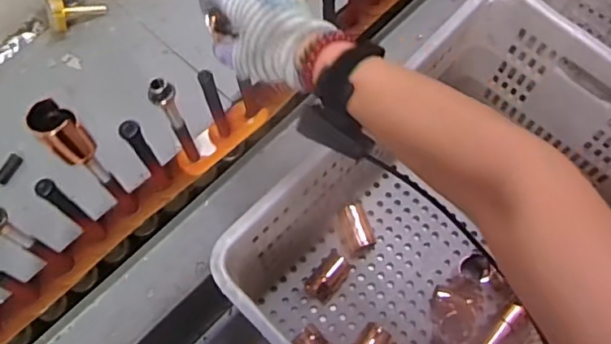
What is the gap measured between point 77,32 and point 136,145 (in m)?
0.352

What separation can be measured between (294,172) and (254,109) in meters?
0.153

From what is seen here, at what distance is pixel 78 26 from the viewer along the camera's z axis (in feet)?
2.859

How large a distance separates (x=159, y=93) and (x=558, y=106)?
57.9cm

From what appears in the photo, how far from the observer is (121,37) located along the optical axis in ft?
2.818

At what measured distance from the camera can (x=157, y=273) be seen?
2.327ft

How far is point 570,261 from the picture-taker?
0.317 m

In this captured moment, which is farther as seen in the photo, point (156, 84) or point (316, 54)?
point (156, 84)

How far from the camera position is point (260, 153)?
0.774 meters

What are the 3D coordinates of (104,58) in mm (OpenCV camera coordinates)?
(-310, -176, 850)

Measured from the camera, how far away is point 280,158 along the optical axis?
0.766m

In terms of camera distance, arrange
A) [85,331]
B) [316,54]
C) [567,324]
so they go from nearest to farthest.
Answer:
1. [567,324]
2. [316,54]
3. [85,331]

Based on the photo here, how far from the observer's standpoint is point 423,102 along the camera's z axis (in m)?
0.405

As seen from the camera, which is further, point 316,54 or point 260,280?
point 260,280

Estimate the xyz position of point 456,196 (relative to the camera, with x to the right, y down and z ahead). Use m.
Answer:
(0.110, 0.018, 0.401)

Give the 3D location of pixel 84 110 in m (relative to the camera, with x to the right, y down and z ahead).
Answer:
(-0.339, -0.095, 0.842)

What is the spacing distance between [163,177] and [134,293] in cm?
15.2

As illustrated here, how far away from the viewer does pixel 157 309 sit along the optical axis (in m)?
0.683

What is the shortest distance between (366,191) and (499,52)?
300 mm

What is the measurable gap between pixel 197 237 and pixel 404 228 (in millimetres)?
354

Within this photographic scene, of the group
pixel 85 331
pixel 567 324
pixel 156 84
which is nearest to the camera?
pixel 567 324

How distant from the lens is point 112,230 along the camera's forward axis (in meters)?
0.713

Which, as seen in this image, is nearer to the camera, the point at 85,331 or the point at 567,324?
the point at 567,324
